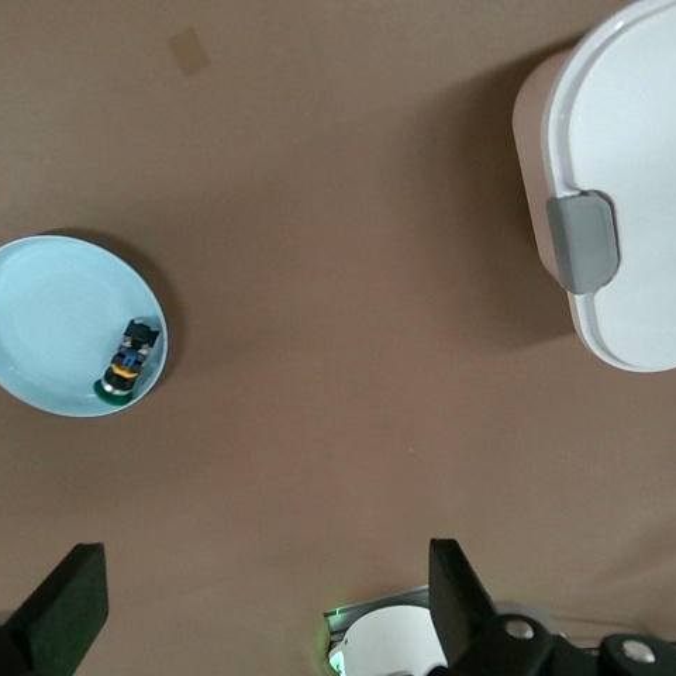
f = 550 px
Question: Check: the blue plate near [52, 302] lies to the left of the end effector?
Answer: Yes.

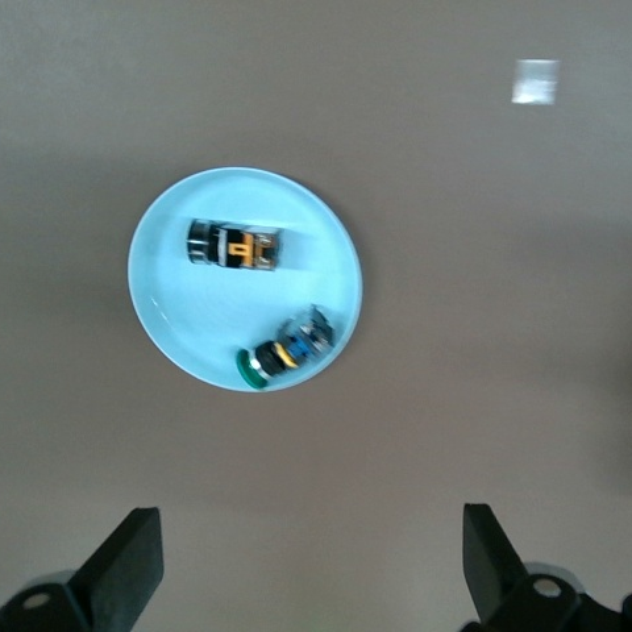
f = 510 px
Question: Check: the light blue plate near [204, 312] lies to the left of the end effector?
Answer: Yes.

